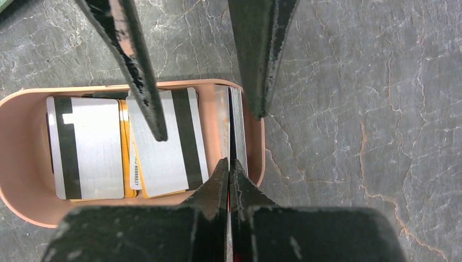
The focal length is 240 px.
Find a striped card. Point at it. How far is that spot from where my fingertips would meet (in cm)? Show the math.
Where the fingertips would meet: pixel (227, 158), depth: about 15.0 cm
Striped card: pixel (84, 121), depth: about 18.7 cm
Forward = object depth - fingertip depth = 18.7 - 15.0 = 3.7 cm
Right of the fingertips: about -11.5 cm
Down from the fingertips: about -2.5 cm
Distance = sqrt(forward^2 + right^2 + down^2) = sqrt(3.7^2 + (-11.5)^2 + (-2.5)^2) = 12.3 cm
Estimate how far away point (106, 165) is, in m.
0.20
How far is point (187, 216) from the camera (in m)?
0.03
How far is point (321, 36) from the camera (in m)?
0.21
